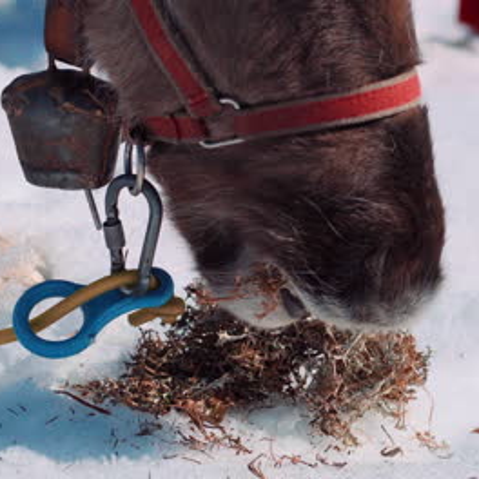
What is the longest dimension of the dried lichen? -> 286 millimetres
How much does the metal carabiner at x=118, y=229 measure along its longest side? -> 90 millimetres
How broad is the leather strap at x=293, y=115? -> 20 millimetres
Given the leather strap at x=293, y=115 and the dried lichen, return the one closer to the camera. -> The leather strap
